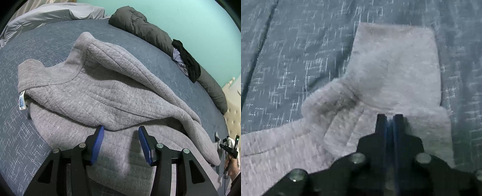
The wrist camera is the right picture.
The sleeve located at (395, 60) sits 162 mm from the camera.
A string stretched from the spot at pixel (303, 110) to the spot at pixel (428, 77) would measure 104 mm.
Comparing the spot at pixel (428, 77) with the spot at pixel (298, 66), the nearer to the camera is the spot at pixel (428, 77).
